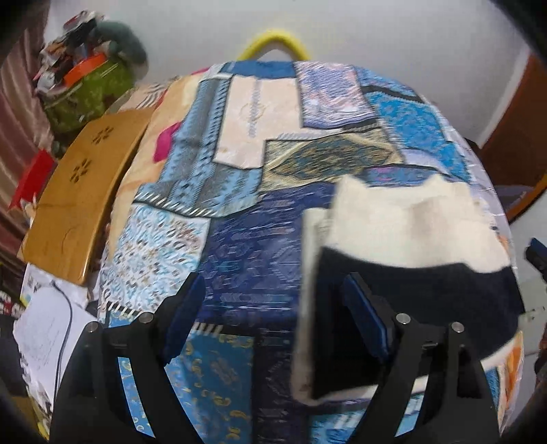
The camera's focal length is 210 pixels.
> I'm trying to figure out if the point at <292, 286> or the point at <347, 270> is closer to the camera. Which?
the point at <347, 270>
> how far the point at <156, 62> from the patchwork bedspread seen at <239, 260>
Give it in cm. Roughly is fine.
~149 centimetres
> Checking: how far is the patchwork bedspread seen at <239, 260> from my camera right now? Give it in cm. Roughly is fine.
~21 centimetres
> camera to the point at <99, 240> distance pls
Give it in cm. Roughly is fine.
~31 centimetres
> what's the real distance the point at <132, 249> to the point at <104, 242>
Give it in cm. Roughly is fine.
~21 centimetres
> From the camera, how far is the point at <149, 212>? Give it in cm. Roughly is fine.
~24 centimetres
